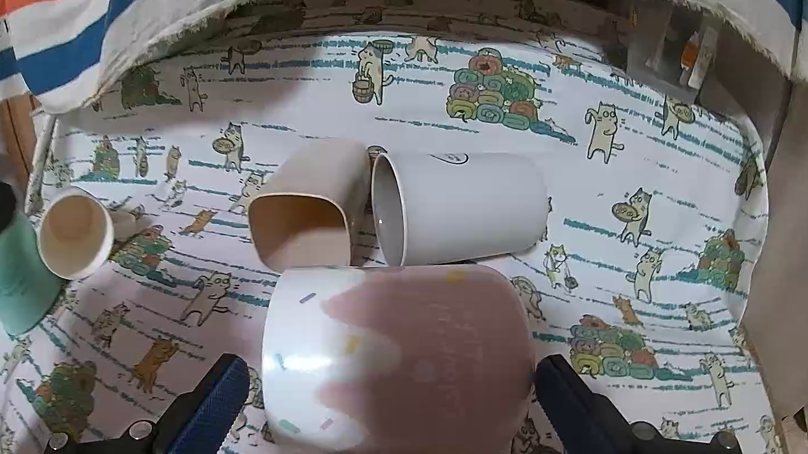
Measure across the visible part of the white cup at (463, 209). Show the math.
Physical size ≈ 13.3 cm
Endpoints: (372, 209), (548, 209)
Size in pixels = 548 − 372 = 176 px
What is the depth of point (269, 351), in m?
0.104
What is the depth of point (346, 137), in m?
0.287
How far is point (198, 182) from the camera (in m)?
0.332
